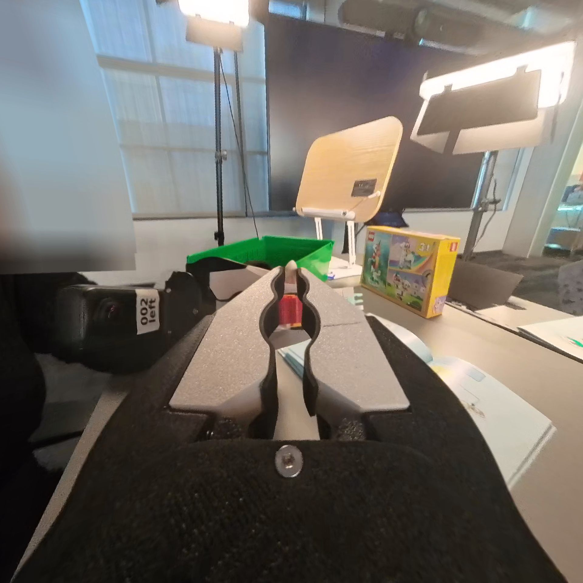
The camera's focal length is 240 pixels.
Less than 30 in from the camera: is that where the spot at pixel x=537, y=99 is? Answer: yes
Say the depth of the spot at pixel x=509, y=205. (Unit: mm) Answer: ~4220 mm
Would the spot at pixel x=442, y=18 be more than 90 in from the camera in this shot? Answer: no
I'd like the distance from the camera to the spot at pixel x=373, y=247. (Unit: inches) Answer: ~21.3 in
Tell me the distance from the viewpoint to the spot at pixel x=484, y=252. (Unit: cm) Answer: ~444.6 cm
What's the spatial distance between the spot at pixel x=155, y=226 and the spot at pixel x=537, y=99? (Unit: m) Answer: ~2.942 m
